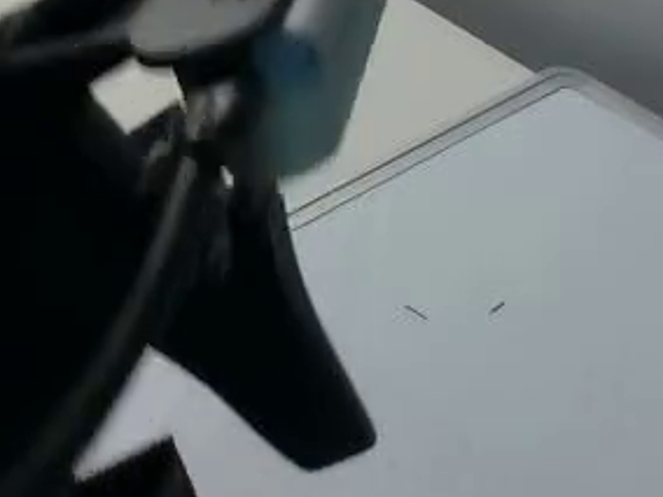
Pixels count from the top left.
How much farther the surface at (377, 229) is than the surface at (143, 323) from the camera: 0.50m.
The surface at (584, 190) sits 0.78m from the camera.
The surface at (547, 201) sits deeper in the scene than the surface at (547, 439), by 0.14m.
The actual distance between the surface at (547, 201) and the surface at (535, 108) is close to 0.09m.
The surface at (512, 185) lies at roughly 0.78m from the camera.
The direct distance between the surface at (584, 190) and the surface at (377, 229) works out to 0.13m.
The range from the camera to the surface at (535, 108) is 0.84m.
